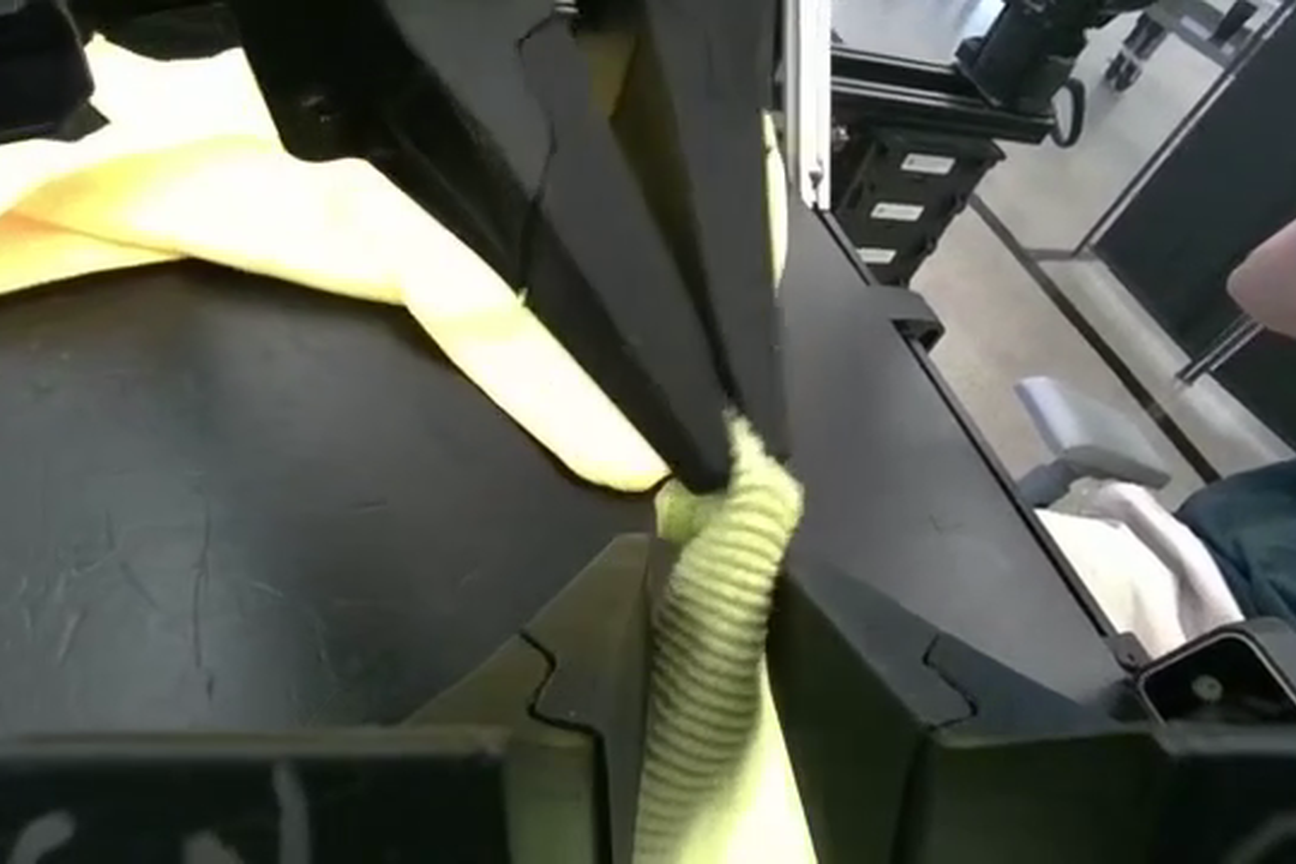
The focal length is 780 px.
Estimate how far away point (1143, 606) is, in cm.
62.0
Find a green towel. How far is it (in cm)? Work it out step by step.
Location: (730, 526)
Endpoints: (710, 804), (735, 419)
Apparent size = sqrt((735 - 710)^2 + (804 - 419)^2) = 386 px
True size: about 5.1 cm
Distance = focal length * true size / apparent size = 780 * 5.1 / 386 = 10.3 cm
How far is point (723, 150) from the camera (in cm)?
9.3
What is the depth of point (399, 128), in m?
0.092
